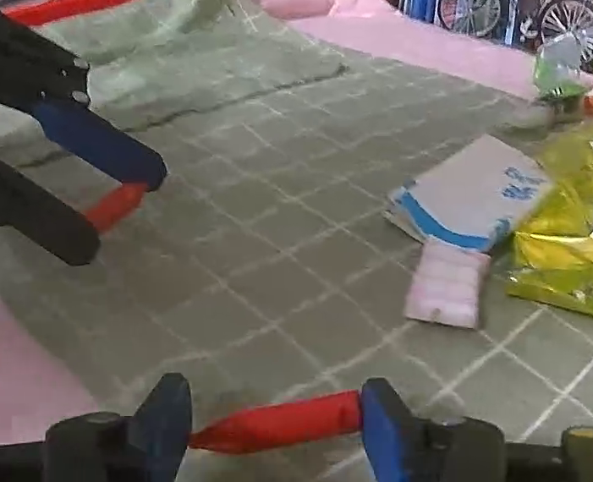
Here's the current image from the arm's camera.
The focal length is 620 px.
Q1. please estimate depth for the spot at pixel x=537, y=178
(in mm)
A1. 315mm

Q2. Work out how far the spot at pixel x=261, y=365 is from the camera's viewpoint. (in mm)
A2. 204mm

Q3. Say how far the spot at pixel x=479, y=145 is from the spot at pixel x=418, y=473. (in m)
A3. 0.264m

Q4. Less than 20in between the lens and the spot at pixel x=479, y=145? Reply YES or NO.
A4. YES

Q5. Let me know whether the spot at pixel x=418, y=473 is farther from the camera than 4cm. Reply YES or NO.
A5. YES

